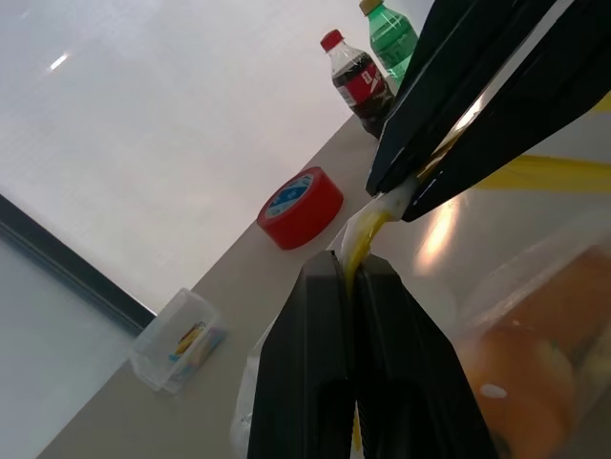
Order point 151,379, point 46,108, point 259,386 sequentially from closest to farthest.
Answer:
point 259,386, point 151,379, point 46,108

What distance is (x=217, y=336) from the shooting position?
18.15 inches

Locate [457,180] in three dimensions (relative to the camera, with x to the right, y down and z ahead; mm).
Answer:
(32, -11, 79)

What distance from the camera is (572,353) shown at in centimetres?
17.3

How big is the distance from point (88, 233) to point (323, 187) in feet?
1.839

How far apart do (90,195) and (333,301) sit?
33.34 inches

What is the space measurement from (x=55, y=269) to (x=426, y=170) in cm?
87.2

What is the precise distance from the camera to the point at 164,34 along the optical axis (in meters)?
0.775

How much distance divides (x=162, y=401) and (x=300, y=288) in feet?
1.417

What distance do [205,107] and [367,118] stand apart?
42.8 centimetres

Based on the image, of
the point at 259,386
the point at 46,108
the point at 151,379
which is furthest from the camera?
the point at 46,108

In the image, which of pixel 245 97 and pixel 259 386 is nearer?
pixel 259 386

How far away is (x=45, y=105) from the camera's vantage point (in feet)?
2.354

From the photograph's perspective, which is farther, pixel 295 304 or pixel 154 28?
pixel 154 28

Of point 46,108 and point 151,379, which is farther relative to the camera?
point 46,108

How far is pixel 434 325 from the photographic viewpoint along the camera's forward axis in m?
0.069

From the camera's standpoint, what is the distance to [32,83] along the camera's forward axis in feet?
2.309

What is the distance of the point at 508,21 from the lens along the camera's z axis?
0.062 metres

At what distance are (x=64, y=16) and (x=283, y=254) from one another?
631 millimetres

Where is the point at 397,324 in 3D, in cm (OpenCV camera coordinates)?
(1.6, 1.6, 6.6)

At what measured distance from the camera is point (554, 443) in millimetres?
154

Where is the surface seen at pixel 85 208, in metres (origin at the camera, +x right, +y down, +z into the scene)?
(-0.458, -0.051, 0.782)

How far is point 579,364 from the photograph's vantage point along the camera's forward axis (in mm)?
168
